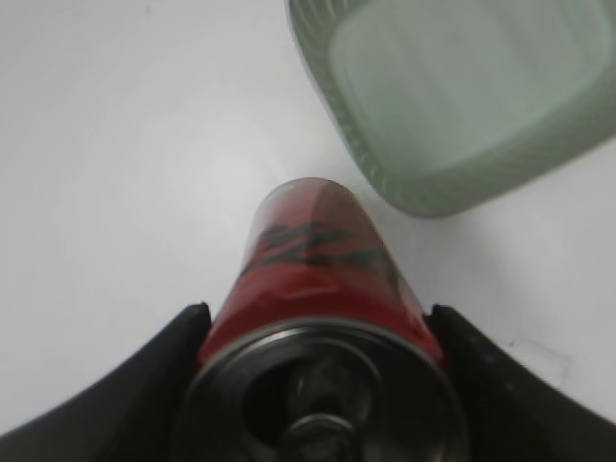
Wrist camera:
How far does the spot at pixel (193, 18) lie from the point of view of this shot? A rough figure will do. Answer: 33 centimetres
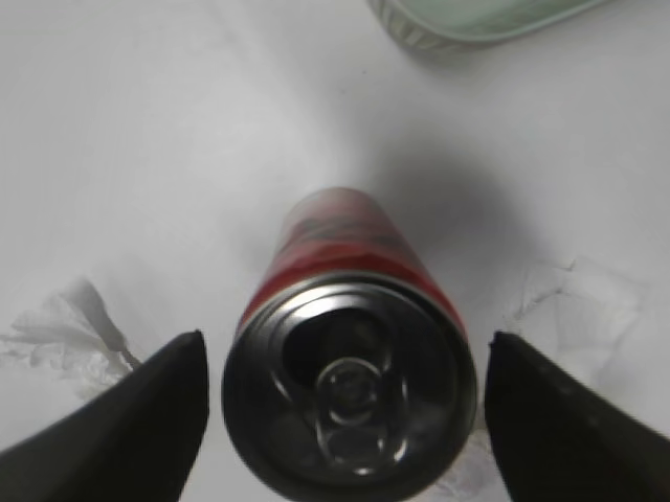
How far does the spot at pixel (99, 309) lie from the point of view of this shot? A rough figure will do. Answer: 25 centimetres
